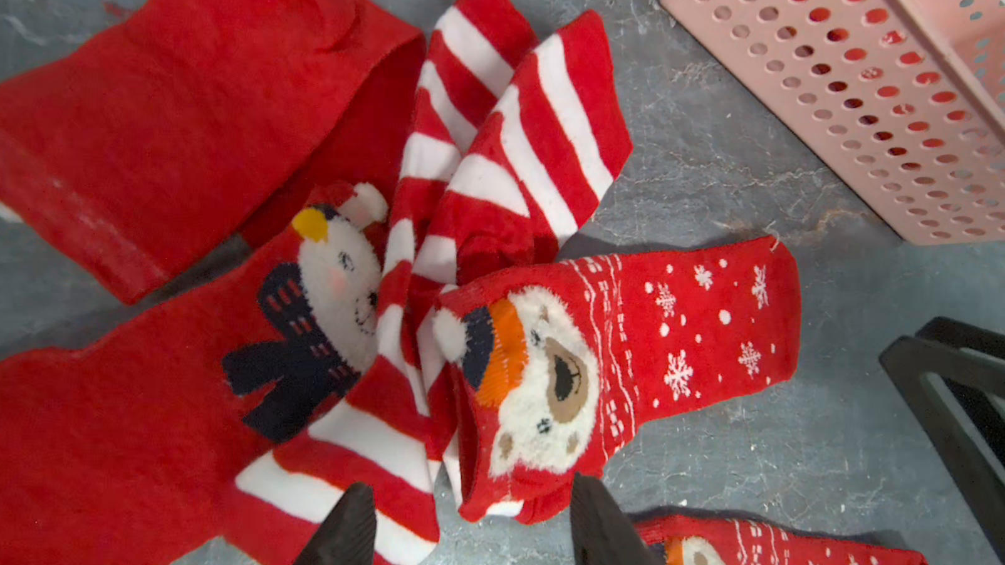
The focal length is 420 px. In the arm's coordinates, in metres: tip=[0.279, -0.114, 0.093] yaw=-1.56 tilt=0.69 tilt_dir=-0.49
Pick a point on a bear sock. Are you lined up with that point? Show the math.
Bear sock: pixel (611, 362)
Spot straight below the gripper: (417, 453)
Error right in the picture ~ 0.096 m
Error up in the picture ~ 0.023 m
Picture right, in the arm's axes = (cos(yaw), sin(yaw)) = (cos(-1.56), sin(-1.56)) = (0.011, -1.000)
Picture up, in the arm's axes = (-sin(yaw), cos(yaw)) = (1.000, 0.011)
Move = error right * picture right + error up * picture up = 0.096 * (0.011, -1.000) + 0.023 * (1.000, 0.011) = (0.024, -0.096) m
Target = tip + move = (0.279, -0.114) + (0.024, -0.096) = (0.303, -0.210) m
Length of the move = sqrt(0.024**2 + (-0.096)**2) = 0.099 m
Lined up (within 0.02 m)? 0.099 >= 0.02, so no
